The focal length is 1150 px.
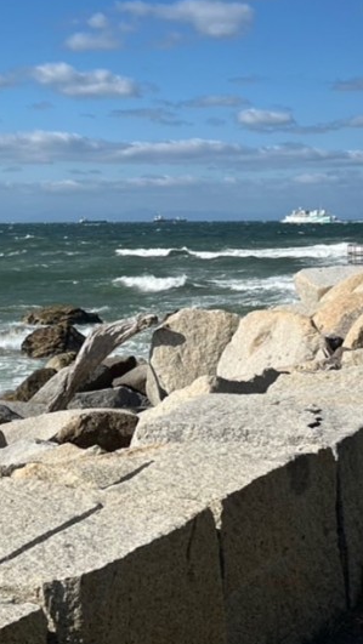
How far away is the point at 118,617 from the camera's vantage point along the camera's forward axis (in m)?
2.77

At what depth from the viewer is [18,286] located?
38406mm

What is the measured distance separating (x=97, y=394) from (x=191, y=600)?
8073mm

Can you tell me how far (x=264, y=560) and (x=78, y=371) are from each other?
757 centimetres

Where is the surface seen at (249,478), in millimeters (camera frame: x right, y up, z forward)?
(196, -445, 3430)

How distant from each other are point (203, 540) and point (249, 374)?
5.71 metres

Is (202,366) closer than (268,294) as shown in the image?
Yes

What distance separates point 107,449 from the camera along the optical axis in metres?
6.84

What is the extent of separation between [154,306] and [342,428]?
85.7 ft

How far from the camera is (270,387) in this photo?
5823mm

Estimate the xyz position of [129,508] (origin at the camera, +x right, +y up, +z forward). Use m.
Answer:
(-0.14, -0.49, 3.19)

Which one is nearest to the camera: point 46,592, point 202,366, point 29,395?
point 46,592

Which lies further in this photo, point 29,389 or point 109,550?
point 29,389

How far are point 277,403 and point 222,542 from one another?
153 centimetres

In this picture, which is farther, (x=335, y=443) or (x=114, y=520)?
(x=335, y=443)

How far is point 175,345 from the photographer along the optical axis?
10288 mm

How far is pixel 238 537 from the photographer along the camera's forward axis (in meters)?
3.32

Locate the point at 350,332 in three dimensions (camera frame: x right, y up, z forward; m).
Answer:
(1.18, -0.07, 8.12)

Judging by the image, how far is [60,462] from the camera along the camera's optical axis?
442 cm

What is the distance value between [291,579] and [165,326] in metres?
6.84

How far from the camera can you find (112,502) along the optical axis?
3260 mm

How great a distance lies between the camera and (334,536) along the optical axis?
3964 millimetres

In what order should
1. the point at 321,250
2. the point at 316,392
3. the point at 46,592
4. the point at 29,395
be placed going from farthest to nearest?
1. the point at 321,250
2. the point at 29,395
3. the point at 316,392
4. the point at 46,592
